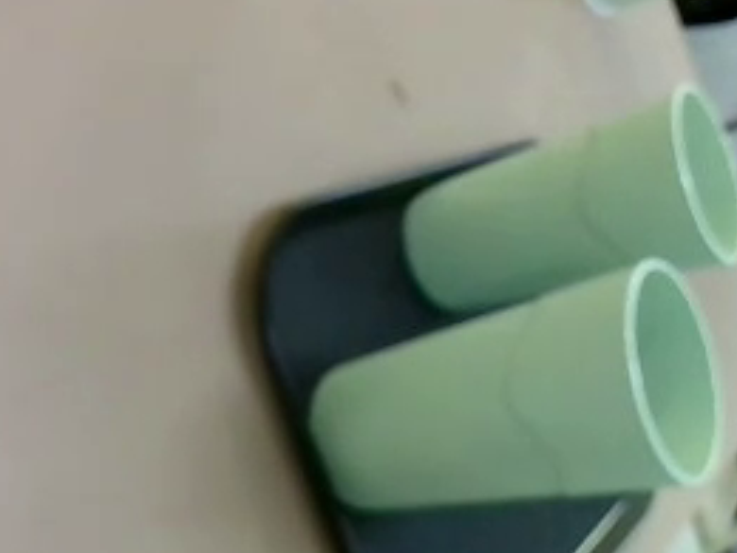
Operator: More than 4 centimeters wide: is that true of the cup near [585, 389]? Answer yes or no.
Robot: Yes
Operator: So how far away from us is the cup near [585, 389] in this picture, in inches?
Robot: About 14.4 inches
